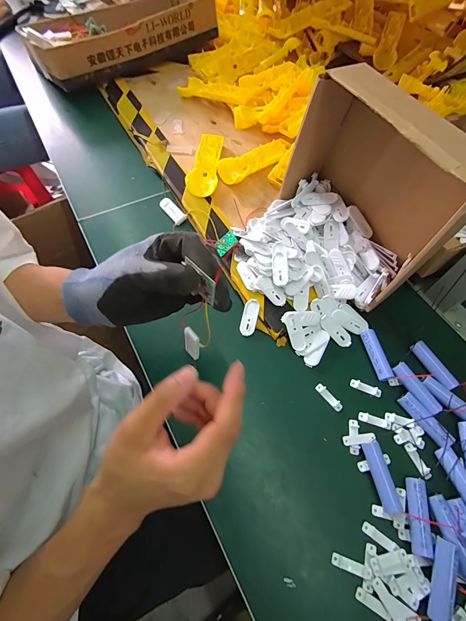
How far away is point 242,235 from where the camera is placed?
0.43m

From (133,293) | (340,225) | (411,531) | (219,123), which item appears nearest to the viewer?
(133,293)

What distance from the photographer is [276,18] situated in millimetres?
755

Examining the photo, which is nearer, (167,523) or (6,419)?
(6,419)

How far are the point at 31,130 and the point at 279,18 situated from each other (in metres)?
0.77

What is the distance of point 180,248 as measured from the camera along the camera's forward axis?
0.25 m

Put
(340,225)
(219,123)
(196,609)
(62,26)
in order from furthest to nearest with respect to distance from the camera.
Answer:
(196,609) → (62,26) → (219,123) → (340,225)

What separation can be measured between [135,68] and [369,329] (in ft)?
2.48

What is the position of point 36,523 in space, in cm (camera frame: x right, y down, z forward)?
(-19.4, 21.1, 30.0)

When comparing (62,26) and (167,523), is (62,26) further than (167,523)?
Yes

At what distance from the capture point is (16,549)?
27.8cm

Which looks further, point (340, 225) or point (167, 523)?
point (340, 225)

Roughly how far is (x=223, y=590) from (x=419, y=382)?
32.30 inches

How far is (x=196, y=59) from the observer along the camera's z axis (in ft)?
2.38

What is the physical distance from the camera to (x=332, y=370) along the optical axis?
0.38 m

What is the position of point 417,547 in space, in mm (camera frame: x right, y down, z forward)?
(173, 222, 283)

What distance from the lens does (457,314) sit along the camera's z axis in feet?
1.39

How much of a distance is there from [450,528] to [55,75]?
3.135 feet

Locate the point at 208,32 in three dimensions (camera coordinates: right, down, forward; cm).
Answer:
(-6.0, -67.2, 73.2)

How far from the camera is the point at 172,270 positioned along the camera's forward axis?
22.0 cm

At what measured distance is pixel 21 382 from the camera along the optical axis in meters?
0.28

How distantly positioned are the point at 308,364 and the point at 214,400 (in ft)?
0.61

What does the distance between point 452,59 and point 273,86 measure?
0.36 metres
